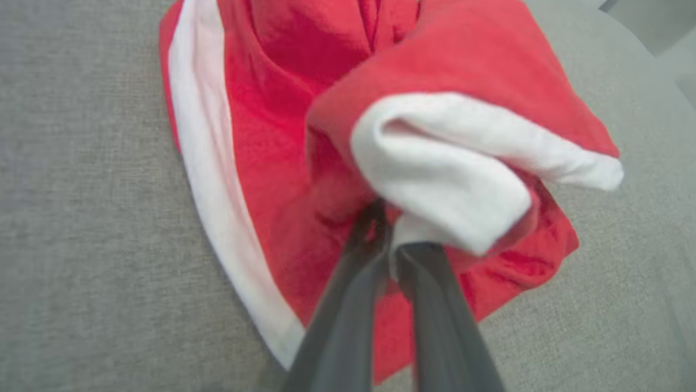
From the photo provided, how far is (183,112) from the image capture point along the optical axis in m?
0.137

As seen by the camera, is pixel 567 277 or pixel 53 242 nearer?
pixel 53 242

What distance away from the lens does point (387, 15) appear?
14.6 centimetres

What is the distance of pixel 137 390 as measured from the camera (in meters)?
0.109

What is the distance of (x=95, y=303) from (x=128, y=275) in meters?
0.012

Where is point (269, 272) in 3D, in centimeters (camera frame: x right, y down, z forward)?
(-2.8, 2.8, 13.1)

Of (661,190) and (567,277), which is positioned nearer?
(567,277)

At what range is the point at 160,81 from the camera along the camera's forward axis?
5.81 inches

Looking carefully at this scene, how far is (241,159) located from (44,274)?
7.1 centimetres

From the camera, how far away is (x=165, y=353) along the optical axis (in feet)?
0.375

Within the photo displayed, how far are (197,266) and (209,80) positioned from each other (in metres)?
0.075

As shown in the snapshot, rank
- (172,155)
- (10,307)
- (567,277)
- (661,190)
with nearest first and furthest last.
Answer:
(10,307) < (172,155) < (567,277) < (661,190)

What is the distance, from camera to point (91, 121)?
133 millimetres

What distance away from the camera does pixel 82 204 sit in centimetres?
12.2

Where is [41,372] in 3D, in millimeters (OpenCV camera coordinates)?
(-88, 51, 103)

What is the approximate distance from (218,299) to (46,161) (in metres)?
0.076

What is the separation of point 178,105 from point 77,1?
74 millimetres

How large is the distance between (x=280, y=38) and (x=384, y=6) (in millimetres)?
49

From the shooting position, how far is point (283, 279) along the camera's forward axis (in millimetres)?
131

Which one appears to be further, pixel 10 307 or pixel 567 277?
pixel 567 277

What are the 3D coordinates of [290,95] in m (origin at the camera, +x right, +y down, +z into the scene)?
(-0.024, -0.042, 0.145)

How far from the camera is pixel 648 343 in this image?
18.6 cm

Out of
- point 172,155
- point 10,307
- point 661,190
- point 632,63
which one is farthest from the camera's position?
point 632,63
